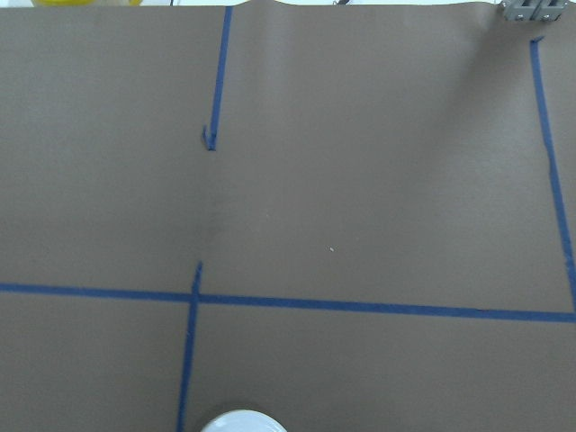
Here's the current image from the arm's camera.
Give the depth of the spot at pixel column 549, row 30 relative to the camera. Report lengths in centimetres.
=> 52.1 cm
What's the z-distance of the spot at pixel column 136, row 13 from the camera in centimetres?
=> 55.9 cm
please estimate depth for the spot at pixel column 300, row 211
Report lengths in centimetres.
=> 46.7 cm
